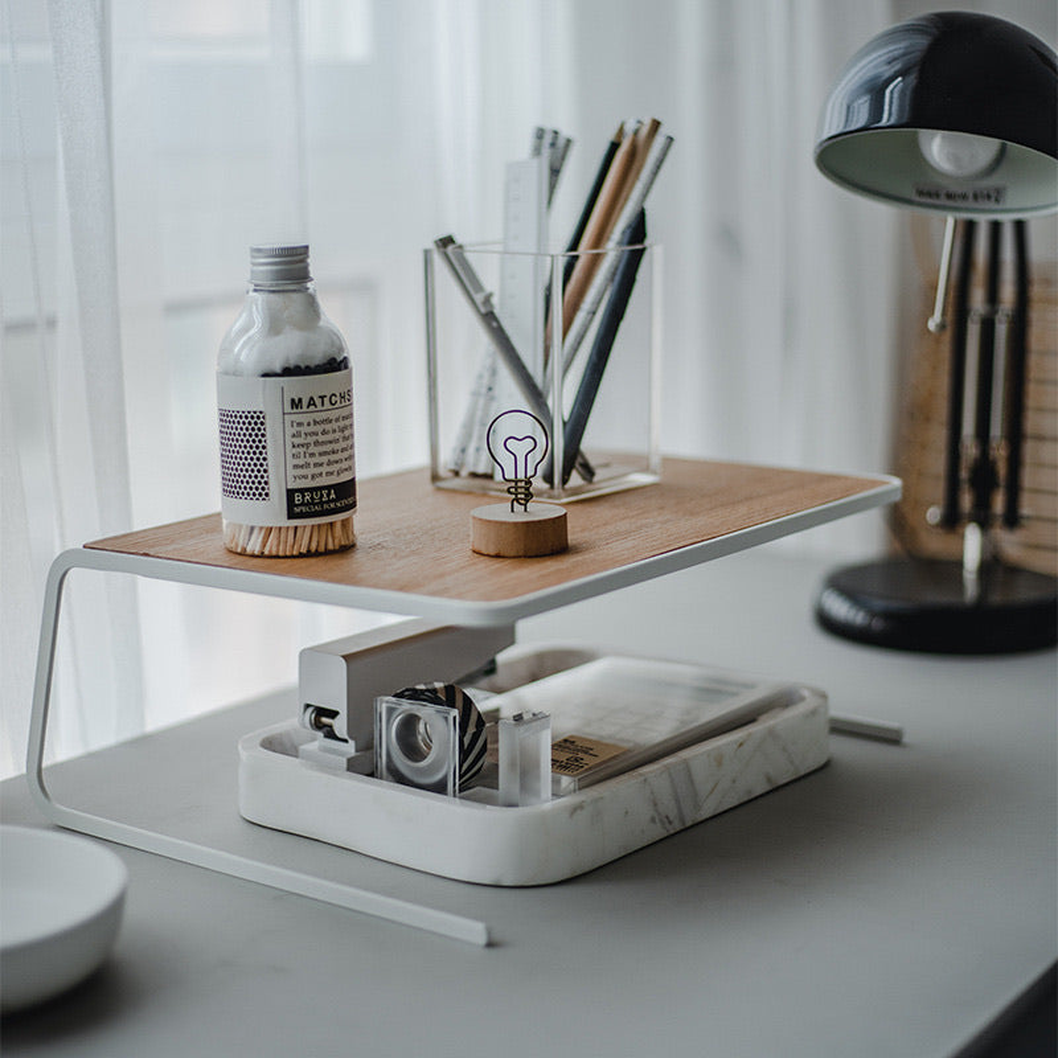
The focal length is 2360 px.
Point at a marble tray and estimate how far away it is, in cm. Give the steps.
Location: (529, 827)
Opposite edges: (247, 819), (823, 763)
Size in the image = √((823 - 247)² + (819 - 763)²) = 579 px
Real size ≈ 24.1 cm
Depth = focal length · real size / size in the image = 2360 · 24.1 / 579 = 98.2 cm
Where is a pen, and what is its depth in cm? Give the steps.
Location: (605, 339)
Opposite edges: (562, 482), (644, 212)
Size in the image = √((644 - 562)² + (482 - 212)²) = 282 px
Real size ≈ 13.3 cm
Depth = focal length · real size / size in the image = 2360 · 13.3 / 282 = 111.3 cm
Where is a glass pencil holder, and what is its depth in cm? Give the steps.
Location: (544, 361)
Opposite edges: (443, 240), (636, 486)
Size in the image = √((636 - 443)² + (486 - 240)²) = 313 px
Real size ≈ 14.9 cm
Depth = focal length · real size / size in the image = 2360 · 14.9 / 313 = 112.3 cm
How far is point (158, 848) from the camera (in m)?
0.985
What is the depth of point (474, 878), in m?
0.952
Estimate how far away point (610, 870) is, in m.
0.972
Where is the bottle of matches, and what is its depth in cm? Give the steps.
Location: (286, 415)
Opposite edges: (278, 246), (288, 556)
Size in the image = √((288 - 278)² + (556 - 246)²) = 310 px
Real size ≈ 12.6 cm
Depth = focal length · real size / size in the image = 2360 · 12.6 / 310 = 95.9 cm
